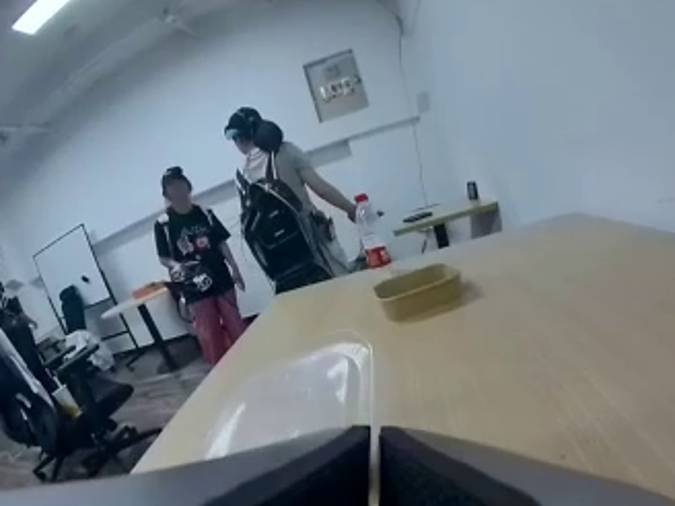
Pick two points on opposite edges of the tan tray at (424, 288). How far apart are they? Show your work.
Actual span ≈ 15.2 cm
Edge pixels: (380, 303), (459, 279)
Span in pixels = sqrt((459 - 380)^2 + (303 - 279)^2) = 83 px
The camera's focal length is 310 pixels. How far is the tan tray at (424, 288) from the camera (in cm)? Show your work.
Distance from the camera = focal length * actual span / span in pixels = 310 * 15.2 / 83 = 56.8 cm
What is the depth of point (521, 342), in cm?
38.2
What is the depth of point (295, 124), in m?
2.711
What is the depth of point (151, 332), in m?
2.641
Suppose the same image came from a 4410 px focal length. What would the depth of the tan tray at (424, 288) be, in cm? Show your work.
Distance from the camera = focal length * actual span / span in pixels = 4410 * 15.2 / 83 = 807.6 cm
